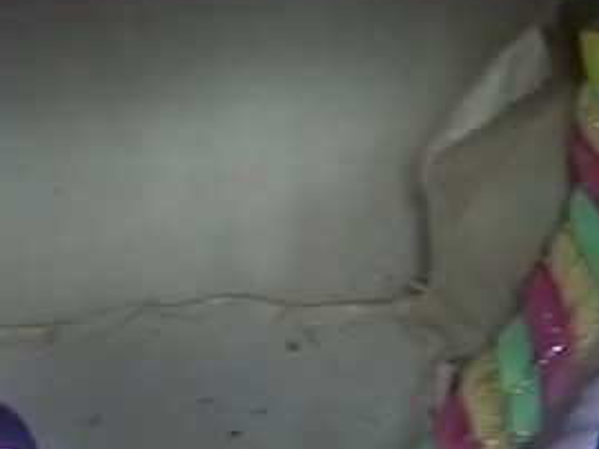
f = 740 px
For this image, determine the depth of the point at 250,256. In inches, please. Estimated at 6.1 in.
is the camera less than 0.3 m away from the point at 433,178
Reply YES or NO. YES
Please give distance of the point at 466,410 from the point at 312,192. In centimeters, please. Straight line: 5.4 cm.
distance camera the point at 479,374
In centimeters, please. Somewhere near 15.0 cm.
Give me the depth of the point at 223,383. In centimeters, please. About 15.5 cm.
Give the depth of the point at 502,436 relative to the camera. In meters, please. The camera is 0.144 m from the point at 502,436.
